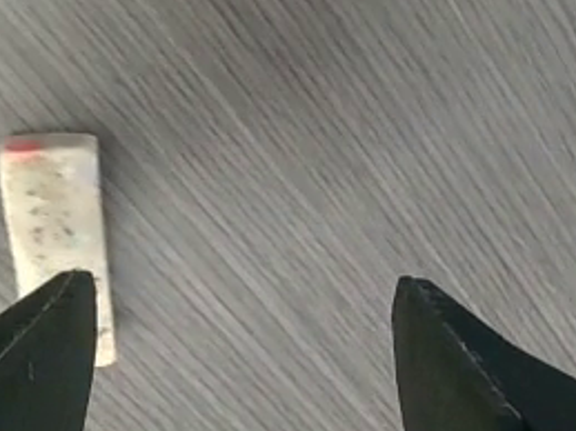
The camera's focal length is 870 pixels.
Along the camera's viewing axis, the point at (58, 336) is 12 centimeters out.
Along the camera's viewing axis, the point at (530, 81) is 20 centimeters out.
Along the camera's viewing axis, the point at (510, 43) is 20 centimeters out.
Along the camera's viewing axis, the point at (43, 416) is 11 centimeters out.
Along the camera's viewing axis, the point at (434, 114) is 20 centimeters out.
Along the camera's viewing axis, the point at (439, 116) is 20 centimeters out.
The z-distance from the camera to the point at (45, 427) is 11 centimeters.
